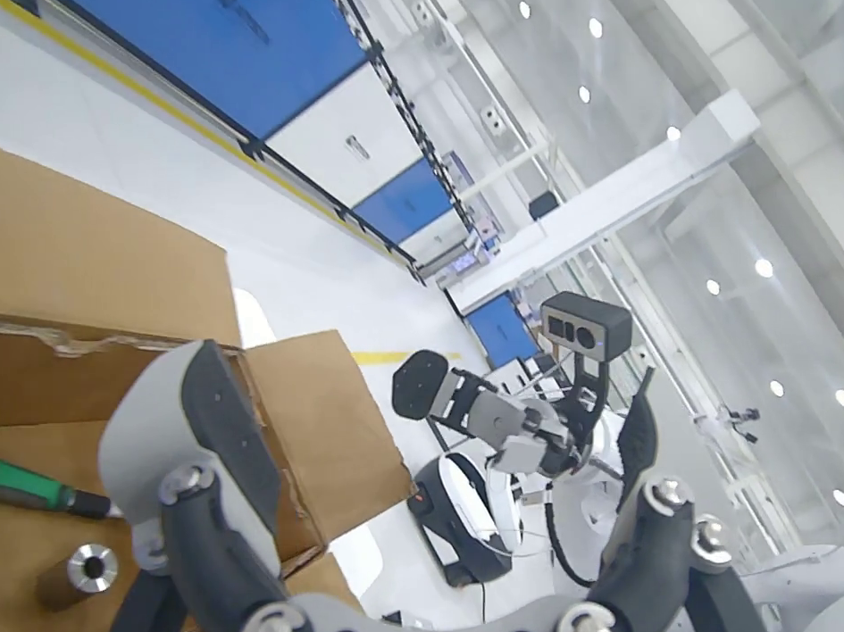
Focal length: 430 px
depth of the cardboard box at 17,295 (centimeters) = 26.9
width of the metal cylinder in scene (centimeters) = 3.5
measured depth of the metal cylinder (centimeters) = 32.4
Euclidean distance the cardboard box at 17,295 to the metal cylinder at 88,569 (centimeters) = 21.9
